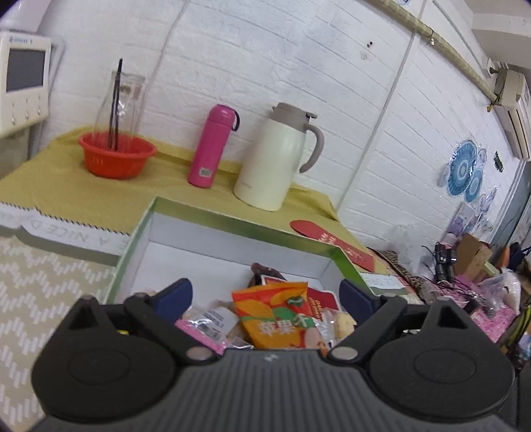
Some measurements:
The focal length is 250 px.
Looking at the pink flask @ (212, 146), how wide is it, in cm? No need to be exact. 6 cm
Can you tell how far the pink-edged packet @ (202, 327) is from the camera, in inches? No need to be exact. 7 in
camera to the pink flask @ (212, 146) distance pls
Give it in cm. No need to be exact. 54 cm
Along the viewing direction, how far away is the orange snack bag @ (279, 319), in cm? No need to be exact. 20 cm
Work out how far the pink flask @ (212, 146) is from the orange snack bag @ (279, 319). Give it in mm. 444 mm
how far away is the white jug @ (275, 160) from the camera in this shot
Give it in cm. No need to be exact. 56 cm
